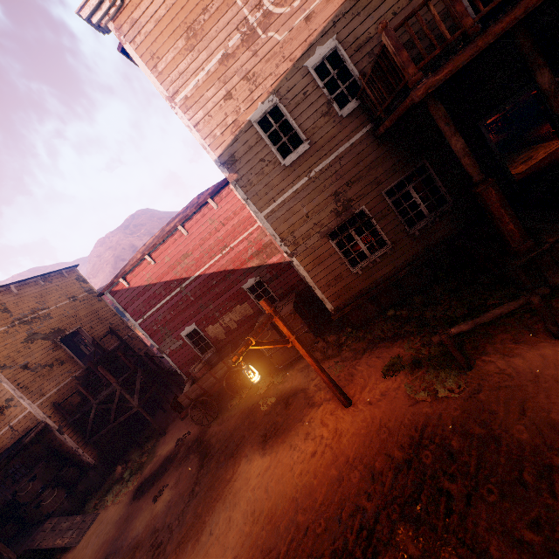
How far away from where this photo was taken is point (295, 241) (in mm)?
8805

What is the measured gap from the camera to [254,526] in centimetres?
576

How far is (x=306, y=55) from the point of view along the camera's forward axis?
24.4 feet

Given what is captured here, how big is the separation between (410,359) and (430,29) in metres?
8.23

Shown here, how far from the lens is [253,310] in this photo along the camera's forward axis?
12758 millimetres

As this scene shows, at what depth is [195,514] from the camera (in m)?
7.28

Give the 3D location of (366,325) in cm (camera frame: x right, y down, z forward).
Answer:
(293, 155, 943)

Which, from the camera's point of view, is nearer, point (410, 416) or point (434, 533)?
point (434, 533)

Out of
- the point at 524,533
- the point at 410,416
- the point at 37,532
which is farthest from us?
the point at 37,532

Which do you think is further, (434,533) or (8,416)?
(8,416)

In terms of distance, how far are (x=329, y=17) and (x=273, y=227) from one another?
551 centimetres

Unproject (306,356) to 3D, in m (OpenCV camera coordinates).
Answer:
(0.62, 1.81, 6.55)

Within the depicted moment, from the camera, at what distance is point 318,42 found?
24.0 feet

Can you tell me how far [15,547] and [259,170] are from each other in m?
17.6

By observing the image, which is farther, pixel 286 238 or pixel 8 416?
pixel 8 416

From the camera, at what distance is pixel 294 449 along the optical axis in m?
6.84

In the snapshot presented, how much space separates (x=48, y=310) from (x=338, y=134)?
18.5m

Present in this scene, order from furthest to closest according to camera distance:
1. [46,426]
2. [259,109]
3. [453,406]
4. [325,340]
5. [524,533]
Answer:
[46,426], [325,340], [259,109], [453,406], [524,533]

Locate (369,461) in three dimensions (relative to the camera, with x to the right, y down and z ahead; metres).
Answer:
(1.70, 3.42, 5.24)

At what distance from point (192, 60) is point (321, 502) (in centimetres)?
1099

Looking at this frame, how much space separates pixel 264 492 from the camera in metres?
6.35

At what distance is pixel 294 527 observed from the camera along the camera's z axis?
5145 millimetres

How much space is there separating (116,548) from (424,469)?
9576 millimetres
